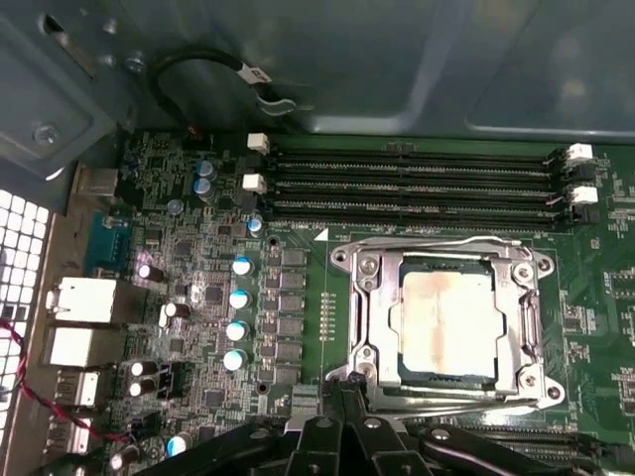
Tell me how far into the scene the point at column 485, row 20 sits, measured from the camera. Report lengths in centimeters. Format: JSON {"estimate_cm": 12.7}
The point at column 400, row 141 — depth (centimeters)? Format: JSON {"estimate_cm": 19.8}
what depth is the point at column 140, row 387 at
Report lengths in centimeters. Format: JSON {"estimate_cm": 16.4}
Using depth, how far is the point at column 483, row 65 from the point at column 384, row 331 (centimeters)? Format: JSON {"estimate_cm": 11.4}
